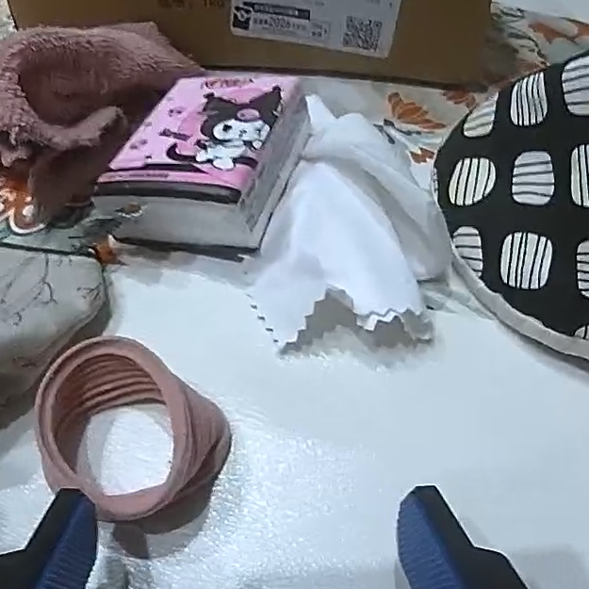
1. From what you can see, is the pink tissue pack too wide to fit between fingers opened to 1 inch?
Yes.
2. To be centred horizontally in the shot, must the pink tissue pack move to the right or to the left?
Right.
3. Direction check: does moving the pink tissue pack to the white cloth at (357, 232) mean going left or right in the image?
Right.
